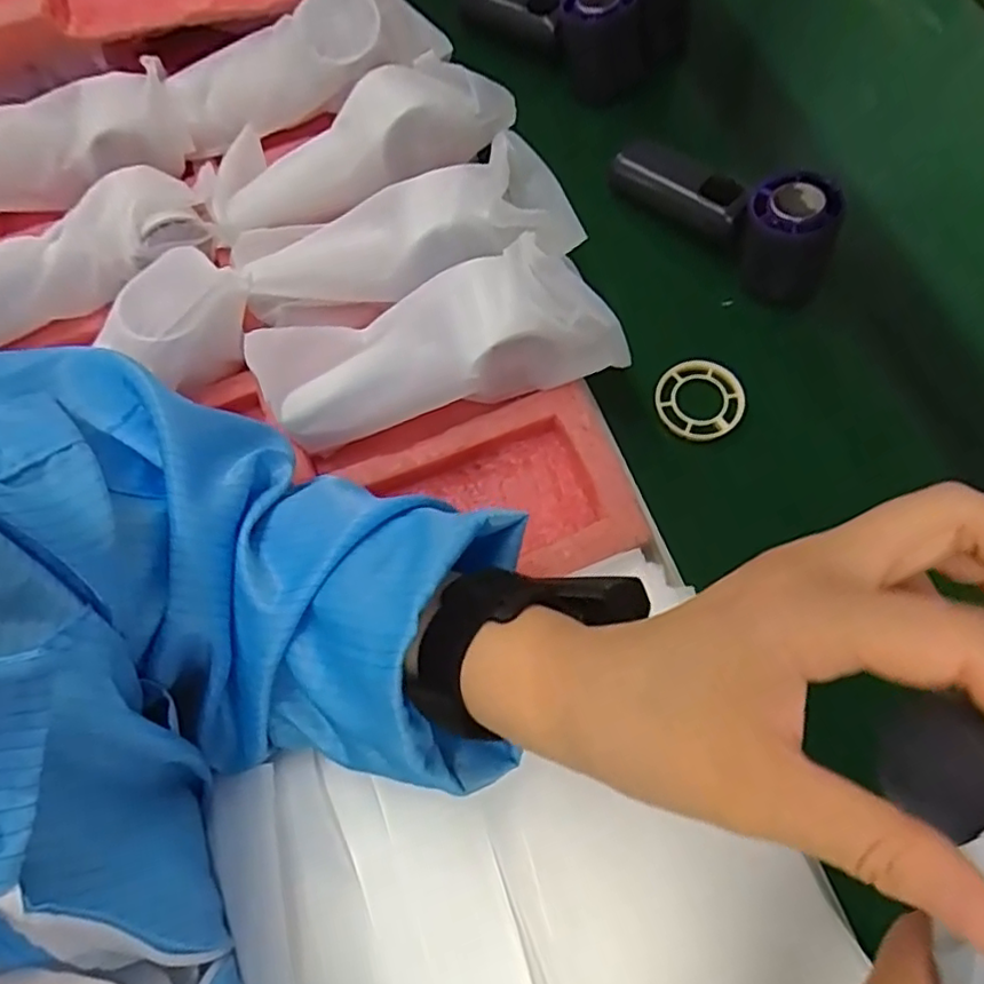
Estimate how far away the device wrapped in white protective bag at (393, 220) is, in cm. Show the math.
Opposite edges: (248, 306), (558, 183)
Real size ≈ 19.5 cm
Apparent size = √((558 − 248)² + (306 − 183)²) = 334 px
Focal length ≈ 690 px
Distance = focal length × real size / apparent size = 690 × 19.5 / 334 = 40.3 cm
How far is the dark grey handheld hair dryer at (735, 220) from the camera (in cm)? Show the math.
Opposite edges: (610, 181), (841, 226)
Real size ≈ 14.8 cm
Apparent size = √((841 − 610)² + (226 − 181)²) = 235 px
Distance = focal length × real size / apparent size = 690 × 14.8 / 235 = 43.5 cm
